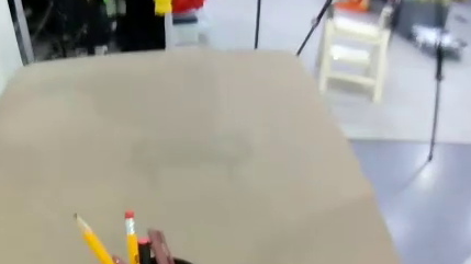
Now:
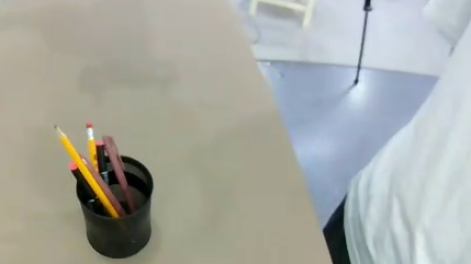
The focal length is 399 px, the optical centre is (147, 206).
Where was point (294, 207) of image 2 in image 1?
out of view
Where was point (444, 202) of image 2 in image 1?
out of view
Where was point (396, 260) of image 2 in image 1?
out of view
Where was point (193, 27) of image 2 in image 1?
[267, 95]
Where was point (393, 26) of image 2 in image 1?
[461, 96]
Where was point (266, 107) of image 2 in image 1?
[358, 191]
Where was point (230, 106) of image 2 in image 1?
[314, 190]
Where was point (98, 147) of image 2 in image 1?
[141, 245]
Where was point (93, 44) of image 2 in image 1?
[151, 112]
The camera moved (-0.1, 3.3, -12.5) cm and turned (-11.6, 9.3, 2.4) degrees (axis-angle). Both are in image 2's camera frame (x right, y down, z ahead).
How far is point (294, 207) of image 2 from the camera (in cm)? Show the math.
Match in image 1: out of view, so can't triangulate
Depth by eye: about 52.7 cm
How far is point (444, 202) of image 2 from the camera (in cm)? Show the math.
Match in image 1: out of view, so can't triangulate
Depth by eye: about 40.2 cm
